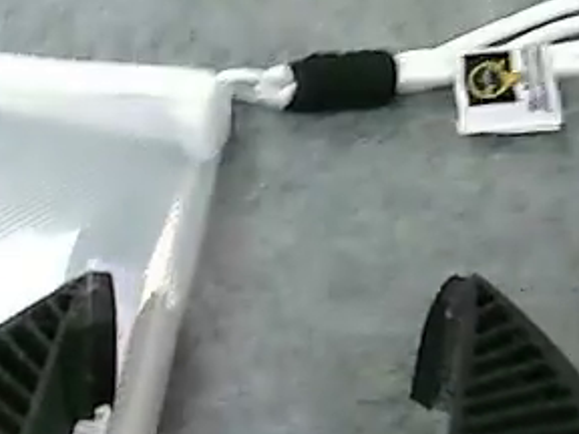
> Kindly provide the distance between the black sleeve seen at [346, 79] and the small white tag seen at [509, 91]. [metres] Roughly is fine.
Around 0.05 m, point to point.
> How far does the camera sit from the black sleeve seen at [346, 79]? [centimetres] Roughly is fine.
Looks like 26 cm.
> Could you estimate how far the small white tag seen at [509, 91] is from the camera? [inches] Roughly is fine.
It's roughly 11 in from the lens.
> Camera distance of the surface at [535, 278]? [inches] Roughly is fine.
The camera is 10 in from the surface at [535, 278].
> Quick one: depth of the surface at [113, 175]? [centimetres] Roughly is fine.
25 cm from the camera.
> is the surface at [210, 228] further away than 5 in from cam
Yep.
